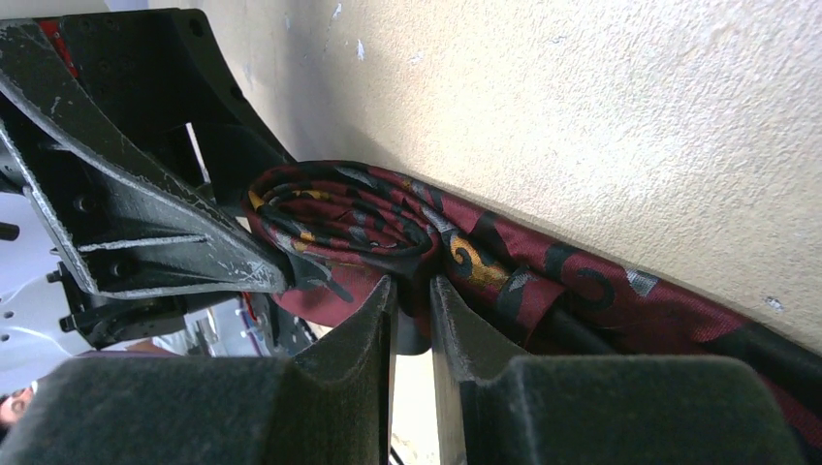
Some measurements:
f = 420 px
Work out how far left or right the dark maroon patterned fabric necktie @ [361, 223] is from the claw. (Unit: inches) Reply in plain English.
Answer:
Just about 0.8 inches to the left.
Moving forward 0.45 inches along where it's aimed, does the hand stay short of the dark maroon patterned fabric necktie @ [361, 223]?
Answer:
Yep.
